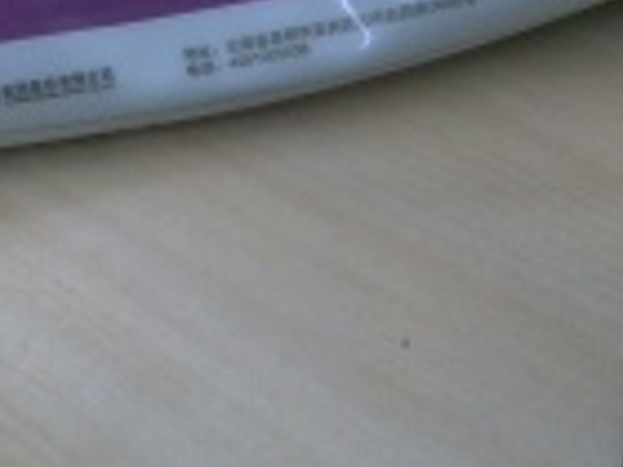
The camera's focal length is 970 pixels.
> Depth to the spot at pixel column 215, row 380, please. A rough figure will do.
14 cm
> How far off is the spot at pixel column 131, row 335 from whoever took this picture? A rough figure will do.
14 cm
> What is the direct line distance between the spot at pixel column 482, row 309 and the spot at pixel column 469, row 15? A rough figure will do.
5 cm
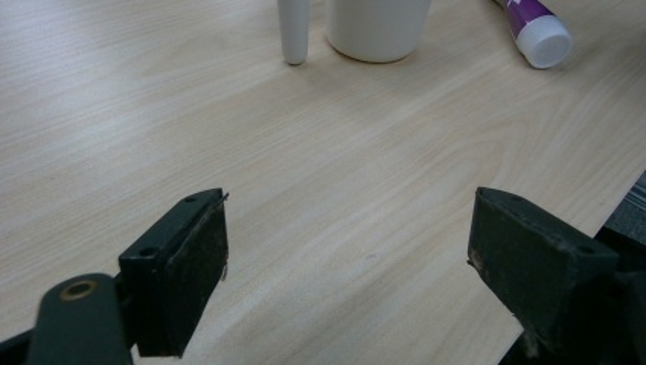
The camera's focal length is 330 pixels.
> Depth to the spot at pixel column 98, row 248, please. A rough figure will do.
14 cm
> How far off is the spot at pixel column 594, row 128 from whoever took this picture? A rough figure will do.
20 cm
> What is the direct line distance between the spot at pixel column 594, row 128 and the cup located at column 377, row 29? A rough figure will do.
15 cm
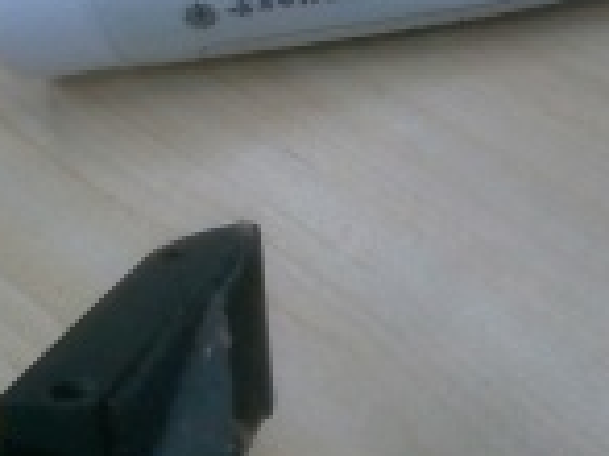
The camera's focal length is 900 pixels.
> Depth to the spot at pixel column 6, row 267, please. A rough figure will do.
16 cm
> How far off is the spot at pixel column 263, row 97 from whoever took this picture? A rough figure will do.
16 cm
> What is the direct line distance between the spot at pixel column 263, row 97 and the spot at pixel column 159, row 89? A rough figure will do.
2 cm
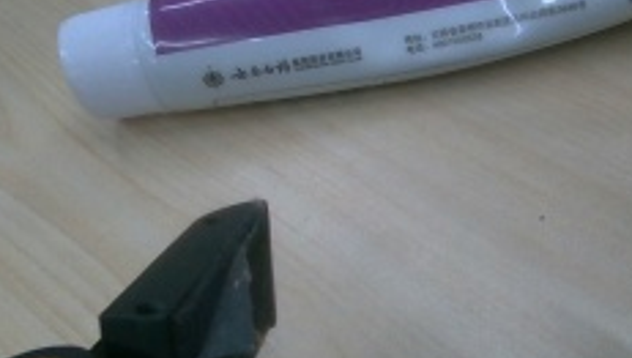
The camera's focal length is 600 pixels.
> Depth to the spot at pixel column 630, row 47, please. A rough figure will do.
15 cm
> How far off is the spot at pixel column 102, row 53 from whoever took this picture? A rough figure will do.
15 cm
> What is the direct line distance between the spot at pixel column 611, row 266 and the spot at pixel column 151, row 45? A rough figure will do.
12 cm
